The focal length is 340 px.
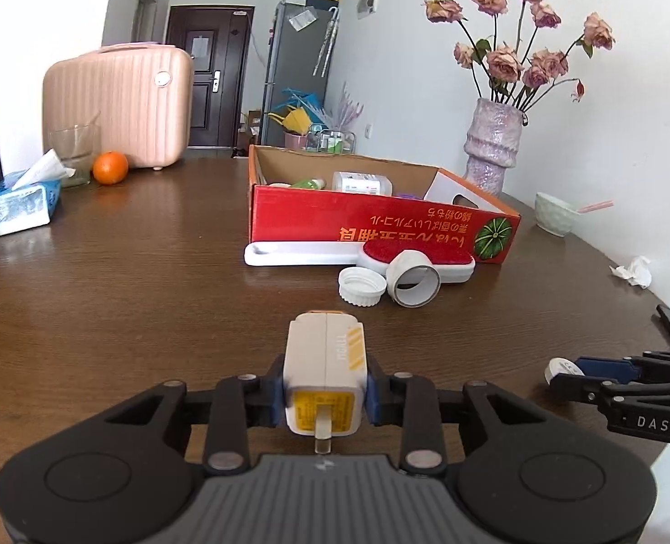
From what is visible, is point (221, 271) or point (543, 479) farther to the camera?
point (221, 271)

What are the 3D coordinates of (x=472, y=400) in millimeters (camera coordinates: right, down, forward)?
(38, 35, 83)

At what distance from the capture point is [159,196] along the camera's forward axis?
42.9cm

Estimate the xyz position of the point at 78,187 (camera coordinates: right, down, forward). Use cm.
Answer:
(-42.6, -14.4, 43.4)

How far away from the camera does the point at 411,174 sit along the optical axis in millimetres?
549

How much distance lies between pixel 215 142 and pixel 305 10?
2.488 meters

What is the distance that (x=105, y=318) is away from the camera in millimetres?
207

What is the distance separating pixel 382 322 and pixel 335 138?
1930 millimetres

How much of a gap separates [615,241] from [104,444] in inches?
33.93

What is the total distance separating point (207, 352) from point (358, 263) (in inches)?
6.44

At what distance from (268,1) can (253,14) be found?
0.294m

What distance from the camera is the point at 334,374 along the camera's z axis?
119mm

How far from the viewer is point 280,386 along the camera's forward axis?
0.110m

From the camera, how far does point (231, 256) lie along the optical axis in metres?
0.314

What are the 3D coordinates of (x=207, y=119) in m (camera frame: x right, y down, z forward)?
(-1.756, -2.121, 4.127)

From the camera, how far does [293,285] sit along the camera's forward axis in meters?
0.288

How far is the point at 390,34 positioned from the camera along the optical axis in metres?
1.602

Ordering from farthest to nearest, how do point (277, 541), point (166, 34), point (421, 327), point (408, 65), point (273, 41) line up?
point (166, 34), point (273, 41), point (408, 65), point (421, 327), point (277, 541)

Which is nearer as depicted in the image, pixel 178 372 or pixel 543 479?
pixel 543 479

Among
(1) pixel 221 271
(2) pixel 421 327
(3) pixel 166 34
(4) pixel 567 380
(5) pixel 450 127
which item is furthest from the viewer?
(3) pixel 166 34

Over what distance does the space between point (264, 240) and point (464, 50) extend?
27.01 inches

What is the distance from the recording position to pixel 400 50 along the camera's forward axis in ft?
4.994

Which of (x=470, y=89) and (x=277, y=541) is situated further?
(x=470, y=89)
